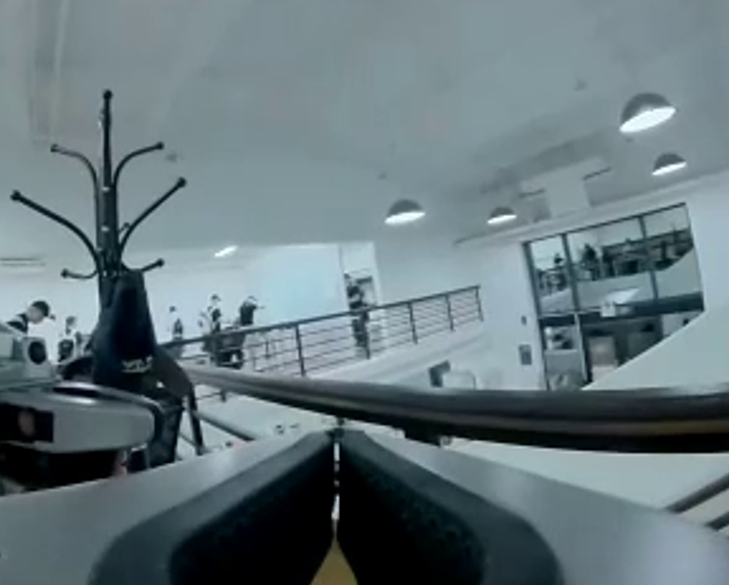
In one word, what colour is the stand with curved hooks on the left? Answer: Black
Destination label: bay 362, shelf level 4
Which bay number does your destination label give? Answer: The label gives bay 362.
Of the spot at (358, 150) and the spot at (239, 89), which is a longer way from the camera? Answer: spot at (358, 150)
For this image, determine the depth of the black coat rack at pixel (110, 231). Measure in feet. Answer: 2.4
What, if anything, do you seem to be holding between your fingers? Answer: Nothing that can be seen
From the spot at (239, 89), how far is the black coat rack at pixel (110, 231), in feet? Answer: 11.4
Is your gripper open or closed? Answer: Closed or nearly closed
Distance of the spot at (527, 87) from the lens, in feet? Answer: 13.3
